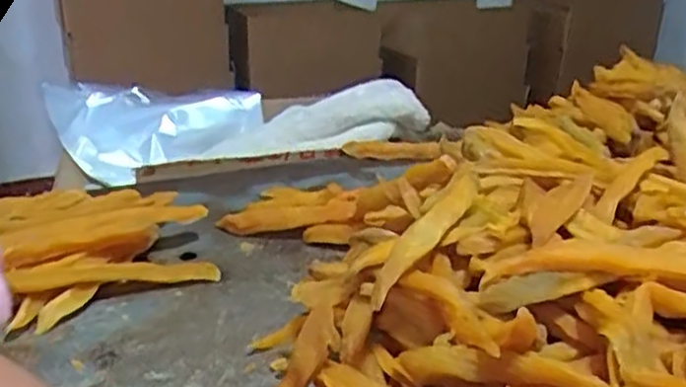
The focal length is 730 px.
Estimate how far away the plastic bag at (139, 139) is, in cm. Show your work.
Edges: (46, 111), (263, 122)
Real span ≈ 29.8 cm
Apparent span = √((263 − 46)² + (122 − 111)²) = 217 px
Distance = focal length × real span ÷ apparent span = 730 × 29.8 ÷ 217 = 100.2 cm
